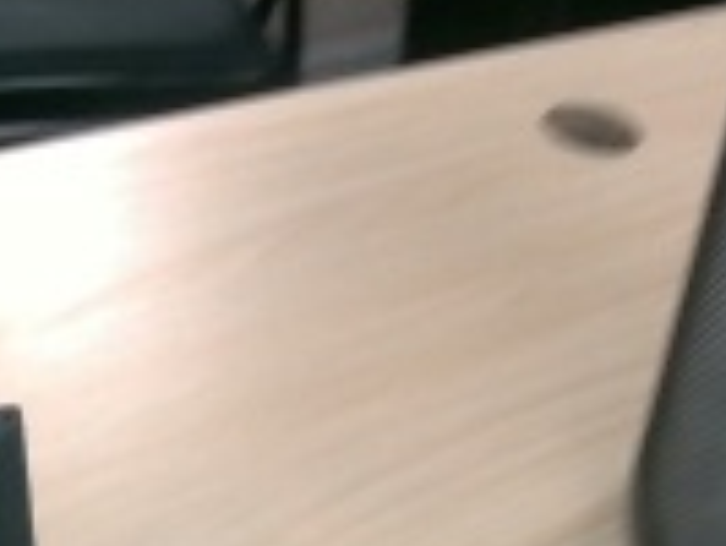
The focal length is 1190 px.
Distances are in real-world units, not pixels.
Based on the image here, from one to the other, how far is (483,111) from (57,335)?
0.265 m

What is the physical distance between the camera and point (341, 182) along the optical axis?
0.517 m

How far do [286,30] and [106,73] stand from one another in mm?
226

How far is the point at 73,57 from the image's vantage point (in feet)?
3.705

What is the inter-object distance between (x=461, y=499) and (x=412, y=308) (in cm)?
10.0

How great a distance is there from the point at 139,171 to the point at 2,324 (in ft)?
0.379

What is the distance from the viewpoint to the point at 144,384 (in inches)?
15.53

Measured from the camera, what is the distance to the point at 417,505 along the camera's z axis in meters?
0.365

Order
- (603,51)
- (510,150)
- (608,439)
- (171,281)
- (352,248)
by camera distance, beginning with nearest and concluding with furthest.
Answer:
(608,439), (171,281), (352,248), (510,150), (603,51)

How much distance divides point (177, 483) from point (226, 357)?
0.063 metres

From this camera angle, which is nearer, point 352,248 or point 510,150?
point 352,248

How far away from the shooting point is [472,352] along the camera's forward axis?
433 mm

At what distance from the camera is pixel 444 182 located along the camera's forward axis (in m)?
0.529

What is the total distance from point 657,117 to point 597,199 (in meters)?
0.097

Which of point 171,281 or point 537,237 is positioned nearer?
point 171,281

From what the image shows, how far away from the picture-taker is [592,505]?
0.375 m

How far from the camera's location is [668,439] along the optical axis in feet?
1.111

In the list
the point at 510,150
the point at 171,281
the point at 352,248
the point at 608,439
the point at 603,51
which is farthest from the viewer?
the point at 603,51

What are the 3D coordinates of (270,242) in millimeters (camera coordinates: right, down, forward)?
(-37, -11, 473)

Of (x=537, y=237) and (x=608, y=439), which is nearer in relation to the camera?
(x=608, y=439)

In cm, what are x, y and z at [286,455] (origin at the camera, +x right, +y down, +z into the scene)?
(-2.4, 5.9, 37.5)

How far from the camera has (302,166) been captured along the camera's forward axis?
0.524m

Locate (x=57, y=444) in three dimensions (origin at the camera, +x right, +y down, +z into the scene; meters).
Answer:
(-0.095, 0.054, 0.365)
